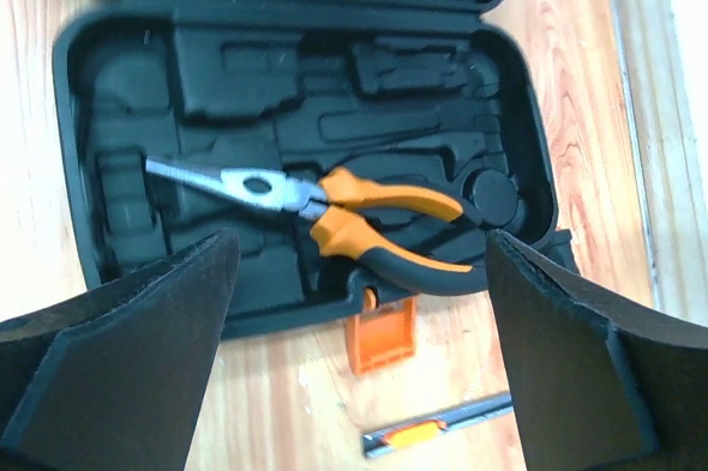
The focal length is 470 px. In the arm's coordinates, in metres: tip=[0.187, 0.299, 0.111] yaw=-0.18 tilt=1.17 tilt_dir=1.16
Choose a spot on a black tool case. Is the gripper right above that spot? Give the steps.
Black tool case: pixel (303, 36)
Where the gripper would land: (288, 257)
Offset right in the picture ≈ 0.001 m
Offset up in the picture ≈ 0.111 m
Picture right, in the arm's axes = (cos(yaw), sin(yaw)) = (cos(-0.18), sin(-0.18)) = (0.984, -0.179)
Picture up, in the arm's axes = (-sin(yaw), cos(yaw)) = (0.179, 0.984)
Move = offset right × picture right + offset up × picture up = 0.001 × (0.984, -0.179) + 0.111 × (0.179, 0.984) = (0.021, 0.109) m
Target = tip + move = (0.187, 0.299) + (0.021, 0.109) = (0.208, 0.408) m
Length of the move = √(0.021² + 0.109²) = 0.111 m
Lined up (within 0.02 m)? 0.111 ≥ 0.02, so no
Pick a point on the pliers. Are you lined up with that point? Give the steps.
Pliers: pixel (329, 201)
Where the gripper would land: (288, 257)
Offset right in the picture ≈ 0.014 m
Offset up in the picture ≈ 0.025 m
Picture right, in the arm's axes = (cos(yaw), sin(yaw)) = (cos(-0.18), sin(-0.18)) = (0.984, -0.179)
Picture up, in the arm's axes = (-sin(yaw), cos(yaw)) = (0.179, 0.984)
Move = offset right × picture right + offset up × picture up = 0.014 × (0.984, -0.179) + 0.025 × (0.179, 0.984) = (0.018, 0.022) m
Target = tip + move = (0.187, 0.299) + (0.018, 0.022) = (0.205, 0.321) m
Length of the move = √(0.018² + 0.022²) = 0.028 m
Lined up (within 0.02 m)? 0.028 ≥ 0.02, so no
